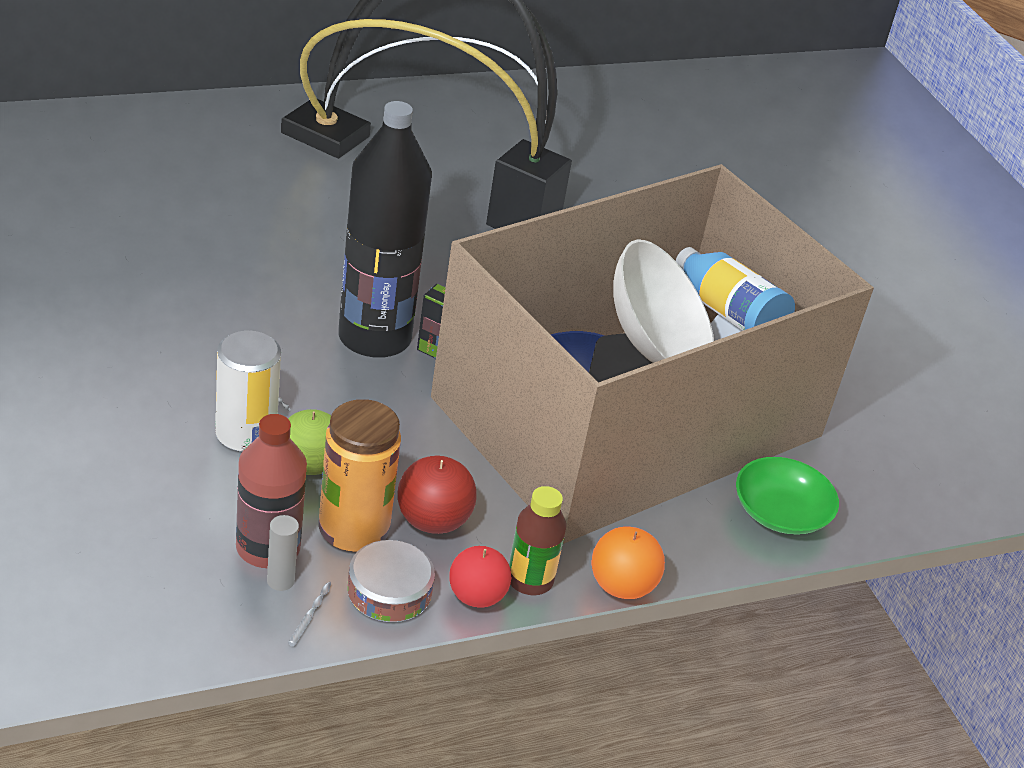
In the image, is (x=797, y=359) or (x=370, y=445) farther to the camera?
(x=797, y=359)

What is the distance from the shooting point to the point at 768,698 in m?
2.705

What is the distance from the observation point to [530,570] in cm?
162.9

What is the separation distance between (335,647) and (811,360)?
610 millimetres

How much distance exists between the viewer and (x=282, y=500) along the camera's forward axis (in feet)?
5.161

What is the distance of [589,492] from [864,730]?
1209mm

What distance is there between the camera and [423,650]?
5.198 ft

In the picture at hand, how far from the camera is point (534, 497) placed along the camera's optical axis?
159.3 cm

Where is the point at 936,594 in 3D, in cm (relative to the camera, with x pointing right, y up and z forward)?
(71.5, -35.5, 273.9)

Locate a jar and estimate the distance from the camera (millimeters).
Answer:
[359,474], 1586 millimeters

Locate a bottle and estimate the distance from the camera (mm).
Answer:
(268,488), 1559 mm

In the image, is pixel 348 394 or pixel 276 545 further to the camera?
pixel 348 394

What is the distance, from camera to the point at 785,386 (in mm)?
1782

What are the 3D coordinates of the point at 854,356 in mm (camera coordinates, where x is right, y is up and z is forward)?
(428, 34, 2030)

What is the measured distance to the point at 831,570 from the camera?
5.706ft

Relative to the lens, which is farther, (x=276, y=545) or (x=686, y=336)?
(x=686, y=336)

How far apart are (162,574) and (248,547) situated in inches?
3.45

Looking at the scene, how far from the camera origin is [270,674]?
1.531 m

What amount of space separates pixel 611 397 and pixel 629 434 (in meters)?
0.075
